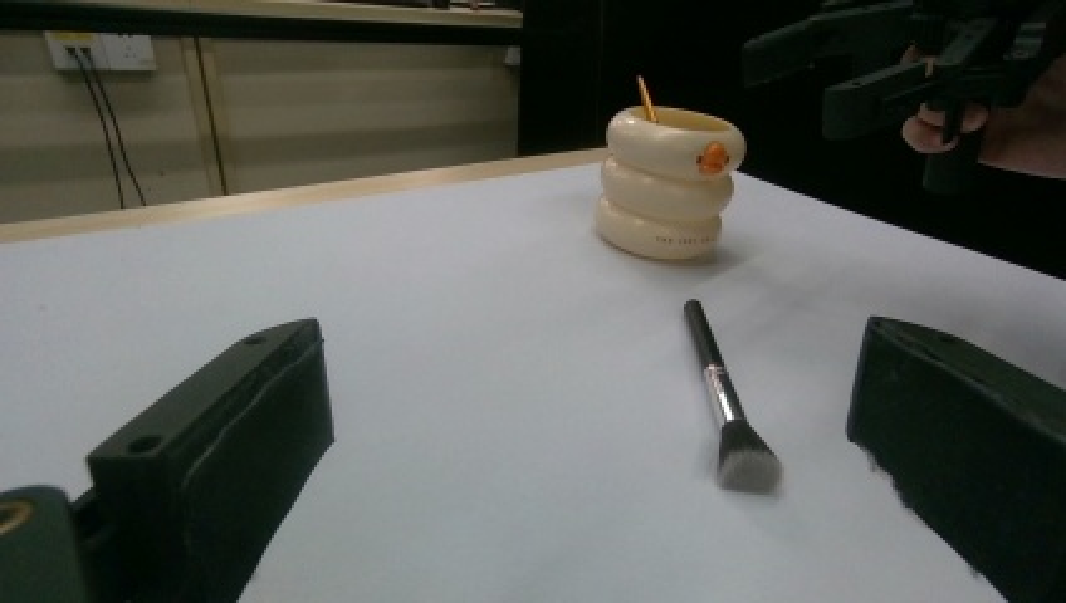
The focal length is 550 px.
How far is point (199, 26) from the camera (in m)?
0.92
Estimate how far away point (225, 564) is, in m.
0.07
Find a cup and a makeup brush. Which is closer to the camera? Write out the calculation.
Cup: at (675, 157), depth ~ 36.9 cm
Makeup brush: at (750, 466), depth ~ 21.9 cm
Comparison: 21.9 < 36.9
Answer: makeup brush
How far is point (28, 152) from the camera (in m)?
1.12
